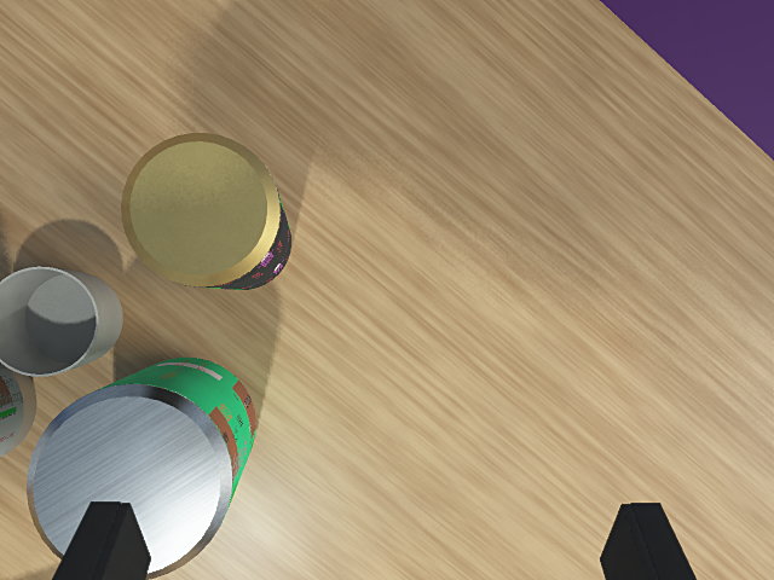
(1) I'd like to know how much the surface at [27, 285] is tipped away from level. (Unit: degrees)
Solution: 88
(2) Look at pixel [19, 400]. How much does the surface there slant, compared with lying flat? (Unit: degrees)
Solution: 89
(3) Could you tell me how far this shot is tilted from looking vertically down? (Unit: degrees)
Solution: 7
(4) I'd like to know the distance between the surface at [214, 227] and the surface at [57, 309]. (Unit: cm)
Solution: 16.9
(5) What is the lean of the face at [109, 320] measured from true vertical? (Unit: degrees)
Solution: 1
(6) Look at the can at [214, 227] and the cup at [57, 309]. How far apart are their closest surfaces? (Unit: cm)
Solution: 4.5
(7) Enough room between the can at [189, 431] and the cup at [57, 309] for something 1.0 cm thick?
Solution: yes
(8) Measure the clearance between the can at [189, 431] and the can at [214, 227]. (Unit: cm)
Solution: 4.0
